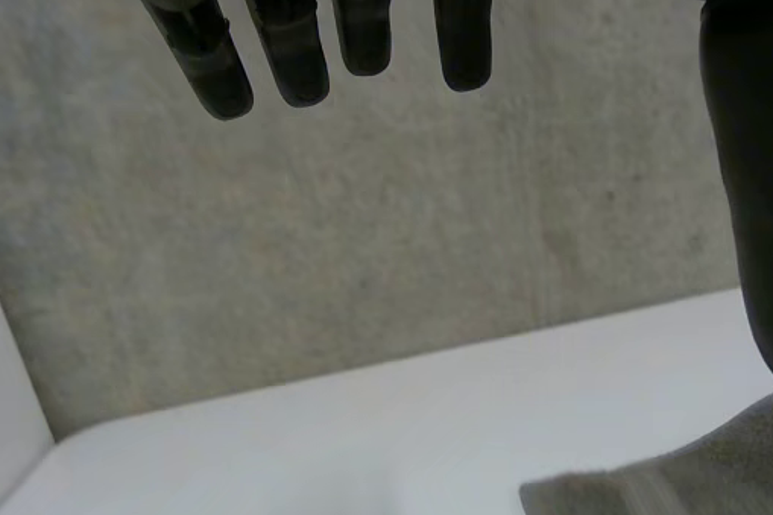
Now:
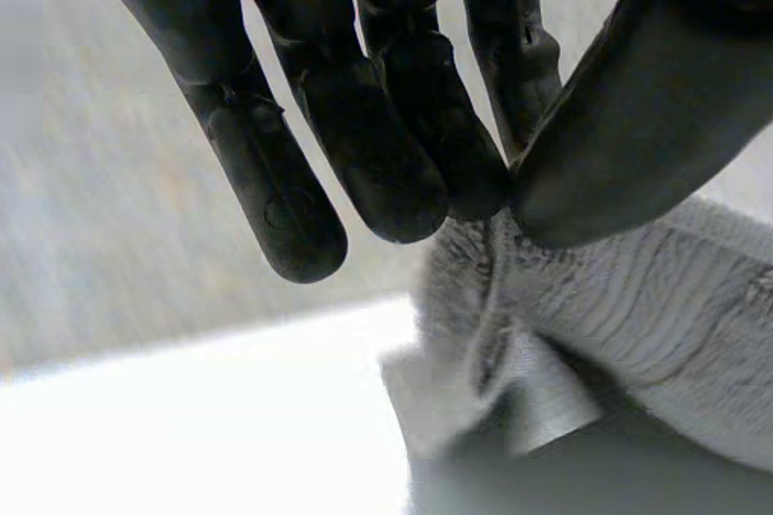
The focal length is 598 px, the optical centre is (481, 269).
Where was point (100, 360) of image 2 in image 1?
[210, 400]
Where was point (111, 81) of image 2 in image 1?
[215, 176]
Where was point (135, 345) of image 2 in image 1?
[236, 388]
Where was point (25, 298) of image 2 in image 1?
[152, 351]
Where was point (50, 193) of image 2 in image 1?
[170, 268]
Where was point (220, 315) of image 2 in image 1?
[304, 362]
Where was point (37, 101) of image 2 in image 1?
[159, 195]
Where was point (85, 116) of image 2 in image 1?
[196, 205]
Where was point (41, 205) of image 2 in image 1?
[163, 278]
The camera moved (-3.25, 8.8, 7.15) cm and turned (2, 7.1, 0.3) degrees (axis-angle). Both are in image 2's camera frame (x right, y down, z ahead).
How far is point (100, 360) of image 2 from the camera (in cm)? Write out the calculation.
Same point in image 1: (210, 400)
Lens distortion: small
With the camera's turn undone = (210, 400) rotated by (-2, -7.1, -0.3) degrees = (113, 434)
Disparity in y = 434 - 360 = 74 px
Pixels from centre = 434 - 269 = 165 px
Depth = (focal length * move down - pixels from centre * move ahead) / disparity = (598 * 8.8 - 165 * 7.15) / 74 = (5262.4 - 1179.75) / 74 = 4082.65 / 74 = 55.2 cm
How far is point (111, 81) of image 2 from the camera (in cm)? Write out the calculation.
Same point in image 1: (215, 176)
Lens distortion: small
With the camera's turn undone = (215, 176) rotated by (-2, -7.1, -0.3) degrees = (122, 194)
Disparity in y = 194 - 81 = 113 px
Pixels from centre = 194 - 269 = -75 px
Depth = (focal length * move down - pixels from centre * move ahead) / disparity = (598 * 8.8 - (-75) * 7.15) / 113 = (5262.4 - (-536.25)) / 113 = 5798.65 / 113 = 51.3 cm
